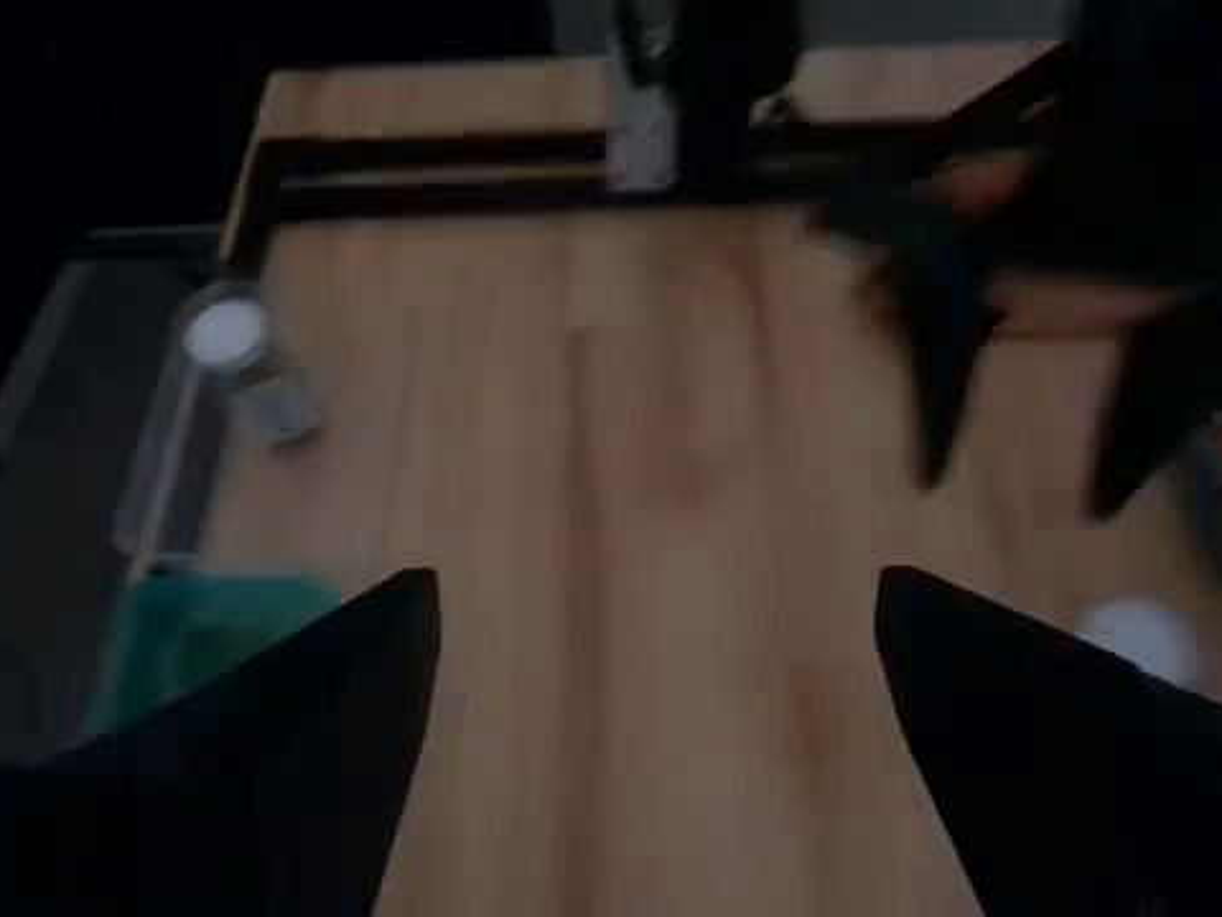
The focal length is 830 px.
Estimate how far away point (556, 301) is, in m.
0.630
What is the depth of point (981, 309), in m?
0.254
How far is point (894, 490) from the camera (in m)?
0.545
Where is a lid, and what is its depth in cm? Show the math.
Position in the image: (225, 334)
Edge pixels: (184, 334), (266, 334)
Apparent span = 266 - 184 = 82 px
True span ≈ 4.8 cm
Distance from the camera = focal length × true span / apparent span = 830 × 4.8 / 82 = 48.6 cm
